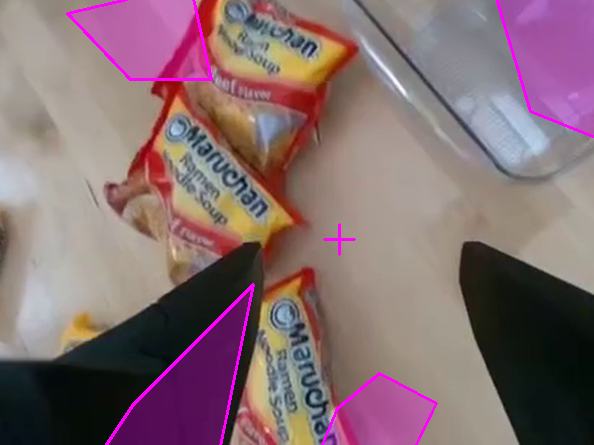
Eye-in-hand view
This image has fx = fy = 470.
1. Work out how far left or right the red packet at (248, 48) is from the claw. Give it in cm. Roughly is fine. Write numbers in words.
Left: six centimetres.
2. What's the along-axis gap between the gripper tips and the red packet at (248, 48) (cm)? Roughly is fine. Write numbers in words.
Twenty-four centimetres.
